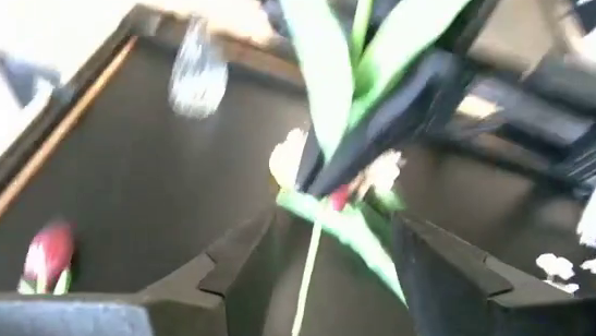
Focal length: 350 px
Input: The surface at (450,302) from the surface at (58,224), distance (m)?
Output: About 0.396 m apart.
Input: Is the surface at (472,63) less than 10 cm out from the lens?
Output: No.
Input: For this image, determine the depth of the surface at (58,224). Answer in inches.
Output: 14.1 in, roughly.
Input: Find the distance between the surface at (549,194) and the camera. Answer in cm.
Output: Close to 55.1 cm.
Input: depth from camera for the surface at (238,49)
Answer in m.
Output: Looks like 0.541 m.
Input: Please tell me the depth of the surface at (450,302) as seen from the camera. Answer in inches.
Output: 2.8 in or so.
